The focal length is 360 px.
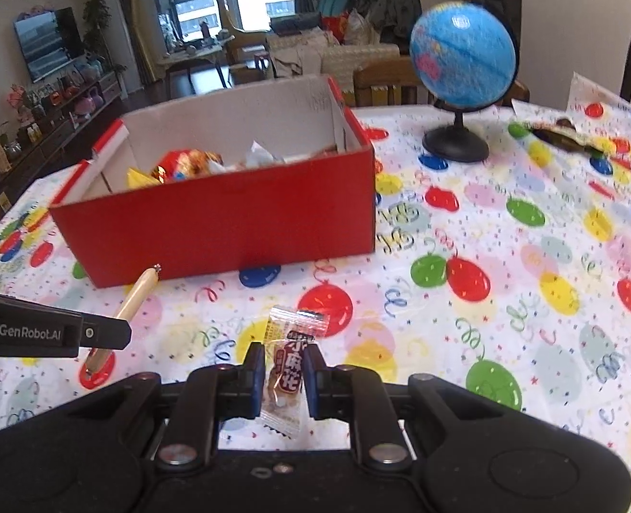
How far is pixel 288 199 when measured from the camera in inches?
10.48

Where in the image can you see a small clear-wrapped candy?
[290, 363]

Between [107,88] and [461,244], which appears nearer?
[461,244]

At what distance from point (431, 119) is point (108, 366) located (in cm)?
56.2

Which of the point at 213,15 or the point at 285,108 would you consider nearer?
the point at 285,108

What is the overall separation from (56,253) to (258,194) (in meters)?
0.310

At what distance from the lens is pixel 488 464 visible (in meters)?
0.050

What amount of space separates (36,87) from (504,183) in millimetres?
3788

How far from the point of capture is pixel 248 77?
2867 millimetres

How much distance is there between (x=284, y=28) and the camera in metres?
2.422

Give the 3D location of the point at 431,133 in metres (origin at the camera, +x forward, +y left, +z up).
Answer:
(0.478, -0.169, 0.178)

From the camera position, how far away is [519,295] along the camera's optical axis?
27.1cm

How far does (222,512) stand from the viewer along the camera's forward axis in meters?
0.041

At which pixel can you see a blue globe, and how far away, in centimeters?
[462,56], 32.8 centimeters

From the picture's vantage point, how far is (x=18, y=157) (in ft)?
6.421

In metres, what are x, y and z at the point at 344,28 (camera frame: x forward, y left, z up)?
(1.892, -0.211, 1.411)

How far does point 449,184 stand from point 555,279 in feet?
0.562

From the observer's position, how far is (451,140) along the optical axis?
452mm

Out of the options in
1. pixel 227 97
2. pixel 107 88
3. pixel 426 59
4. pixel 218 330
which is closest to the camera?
pixel 218 330
